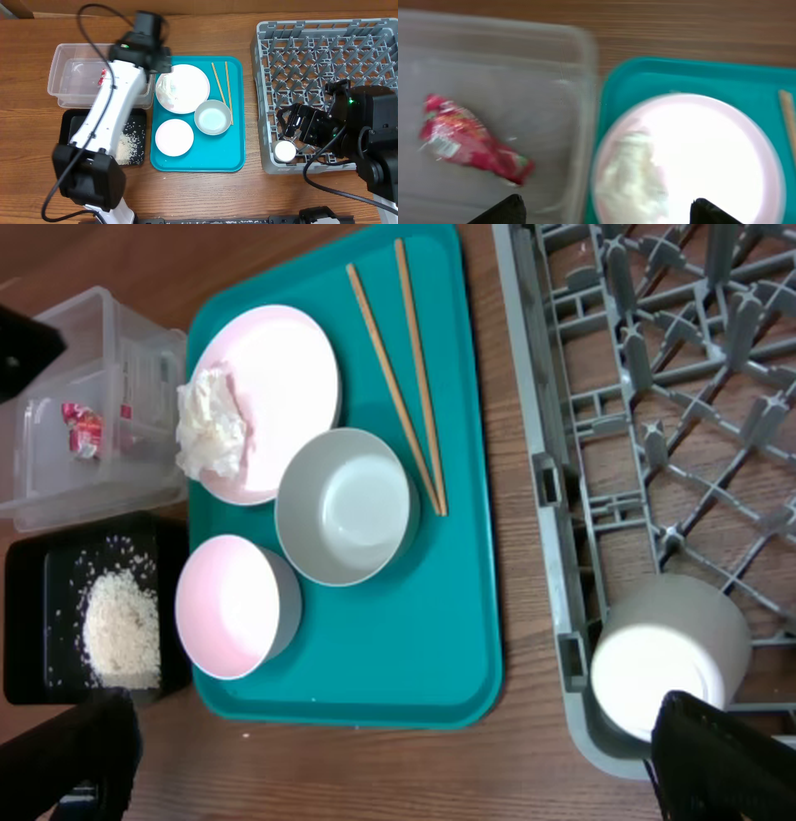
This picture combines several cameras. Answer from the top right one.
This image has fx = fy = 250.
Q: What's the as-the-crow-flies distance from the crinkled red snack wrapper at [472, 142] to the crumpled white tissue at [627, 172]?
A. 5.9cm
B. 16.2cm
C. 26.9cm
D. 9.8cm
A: B
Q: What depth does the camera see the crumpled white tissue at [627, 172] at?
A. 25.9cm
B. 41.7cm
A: A
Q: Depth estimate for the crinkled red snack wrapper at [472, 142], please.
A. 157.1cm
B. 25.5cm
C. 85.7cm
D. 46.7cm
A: B
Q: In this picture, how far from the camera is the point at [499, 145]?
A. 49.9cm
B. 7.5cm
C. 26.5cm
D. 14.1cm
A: C
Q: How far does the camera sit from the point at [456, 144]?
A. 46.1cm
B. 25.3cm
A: B
